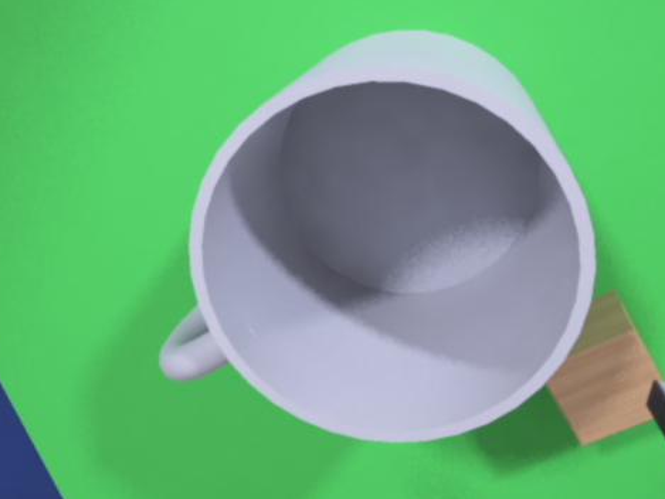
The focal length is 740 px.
**What is the true 3D distance from the block located at <604, 374> to the point at <43, 202>?**
approximately 20.0 cm

**Give me the depth of the mug located at <389, 245>.**
approximately 24.8 cm

**distance from camera to the block located at <604, 374>?**
approximately 22.4 cm

**i need the depth for the point at <651, 71>**
approximately 22.1 cm

**how far away is the point at <651, 71> from the mug located at <389, 245>**
approximately 9.5 cm

